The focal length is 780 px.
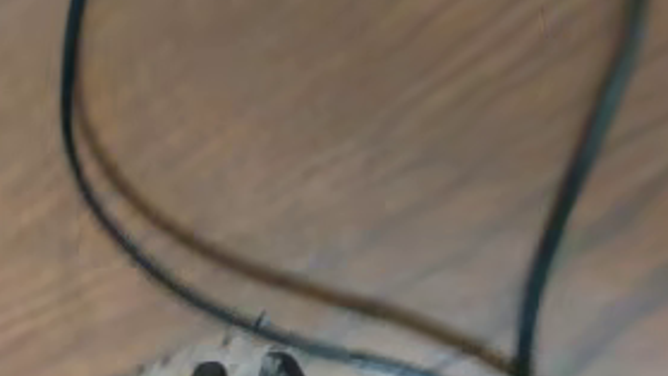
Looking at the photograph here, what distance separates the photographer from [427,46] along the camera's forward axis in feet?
0.737

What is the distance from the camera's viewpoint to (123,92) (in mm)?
250

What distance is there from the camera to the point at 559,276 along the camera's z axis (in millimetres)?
221

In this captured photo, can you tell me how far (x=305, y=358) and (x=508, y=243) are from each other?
0.231 feet

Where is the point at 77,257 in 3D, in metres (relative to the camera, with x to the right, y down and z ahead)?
(-0.089, 0.024, 0.261)

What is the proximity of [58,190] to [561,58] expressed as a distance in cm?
16.5

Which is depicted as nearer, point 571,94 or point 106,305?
point 571,94

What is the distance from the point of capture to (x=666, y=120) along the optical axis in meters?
0.211

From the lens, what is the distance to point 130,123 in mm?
251

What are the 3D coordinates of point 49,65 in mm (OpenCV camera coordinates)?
(-99, -42, 257)

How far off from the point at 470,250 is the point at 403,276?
0.021 m

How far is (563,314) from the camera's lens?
0.222m

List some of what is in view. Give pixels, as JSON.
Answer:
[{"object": "thin cable", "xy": [602, 106]}]

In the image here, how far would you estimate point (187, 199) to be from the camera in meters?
0.248

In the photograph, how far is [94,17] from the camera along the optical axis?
0.251 meters

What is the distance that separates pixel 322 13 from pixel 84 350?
140 mm

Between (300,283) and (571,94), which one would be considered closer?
(571,94)
